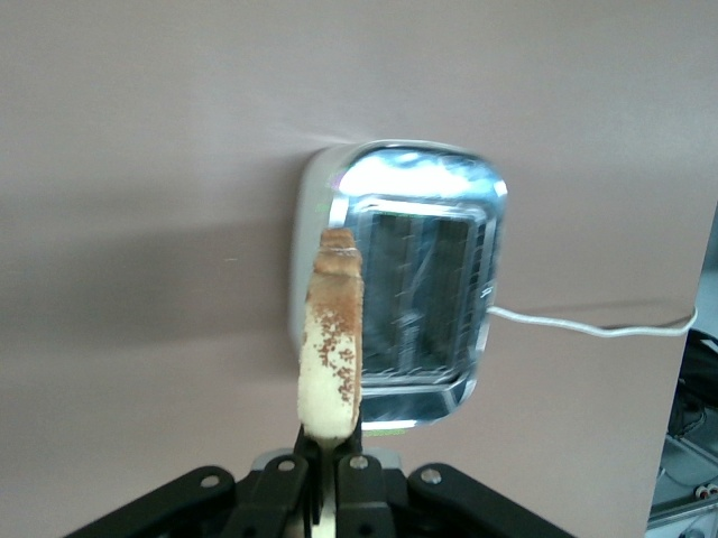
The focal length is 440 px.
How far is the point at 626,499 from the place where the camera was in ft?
2.56

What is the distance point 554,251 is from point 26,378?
2.159ft

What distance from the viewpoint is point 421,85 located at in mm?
498

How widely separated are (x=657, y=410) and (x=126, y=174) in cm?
88.1

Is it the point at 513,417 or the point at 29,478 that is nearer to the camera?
the point at 29,478

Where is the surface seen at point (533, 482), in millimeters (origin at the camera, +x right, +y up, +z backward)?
(280, -346, -702)

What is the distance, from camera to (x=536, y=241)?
59.2 centimetres

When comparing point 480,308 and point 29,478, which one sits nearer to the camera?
point 480,308

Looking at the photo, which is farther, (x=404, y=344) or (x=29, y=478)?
(x=29, y=478)

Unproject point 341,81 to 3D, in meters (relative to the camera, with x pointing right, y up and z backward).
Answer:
(-0.022, 0.208, -0.473)

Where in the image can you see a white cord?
(591, 328)

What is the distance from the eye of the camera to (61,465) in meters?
0.49

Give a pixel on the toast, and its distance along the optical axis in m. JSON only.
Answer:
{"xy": [331, 346], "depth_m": 0.121}

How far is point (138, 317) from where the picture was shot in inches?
18.66

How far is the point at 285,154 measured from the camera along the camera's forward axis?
475mm

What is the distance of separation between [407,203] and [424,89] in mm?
232

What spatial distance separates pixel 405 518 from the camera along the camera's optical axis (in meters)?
0.11

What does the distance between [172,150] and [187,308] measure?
0.563 ft

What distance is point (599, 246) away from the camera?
2.045 feet
